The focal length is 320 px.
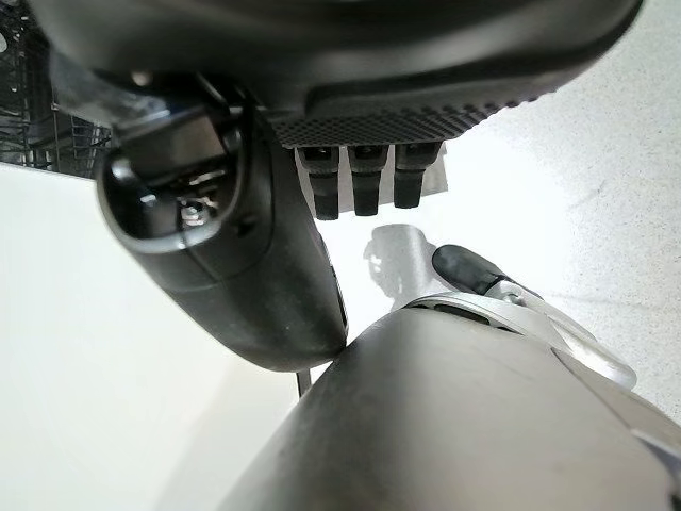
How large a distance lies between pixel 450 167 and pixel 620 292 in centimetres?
34.9

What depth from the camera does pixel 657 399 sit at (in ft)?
1.675

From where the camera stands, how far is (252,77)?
51mm

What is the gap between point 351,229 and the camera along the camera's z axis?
0.661 metres

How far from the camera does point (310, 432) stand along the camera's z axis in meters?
0.064

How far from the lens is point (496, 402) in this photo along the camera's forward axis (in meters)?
0.066

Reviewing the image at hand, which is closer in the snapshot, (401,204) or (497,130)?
(401,204)

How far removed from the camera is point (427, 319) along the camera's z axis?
98mm

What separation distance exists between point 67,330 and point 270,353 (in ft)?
1.008

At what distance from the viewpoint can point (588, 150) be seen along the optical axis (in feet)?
1.767

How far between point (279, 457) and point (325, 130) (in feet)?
0.236

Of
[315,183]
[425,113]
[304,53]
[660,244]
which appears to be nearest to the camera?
[304,53]

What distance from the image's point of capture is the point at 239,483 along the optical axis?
0.062 metres

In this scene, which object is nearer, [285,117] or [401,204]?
[285,117]

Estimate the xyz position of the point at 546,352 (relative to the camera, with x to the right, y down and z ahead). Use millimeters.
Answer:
(62, 26, 98)

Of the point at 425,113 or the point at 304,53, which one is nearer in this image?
the point at 304,53

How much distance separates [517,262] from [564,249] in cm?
7.5

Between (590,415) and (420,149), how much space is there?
0.100 m

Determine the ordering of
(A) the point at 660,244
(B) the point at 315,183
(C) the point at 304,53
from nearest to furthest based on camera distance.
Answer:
(C) the point at 304,53 → (B) the point at 315,183 → (A) the point at 660,244

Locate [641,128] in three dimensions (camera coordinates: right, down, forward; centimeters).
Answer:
(48.8, -22.5, 51.7)

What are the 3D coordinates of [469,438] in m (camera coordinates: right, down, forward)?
(0.022, 0.030, 0.056)

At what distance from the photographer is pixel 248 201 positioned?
51 millimetres

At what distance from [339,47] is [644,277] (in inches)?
26.71
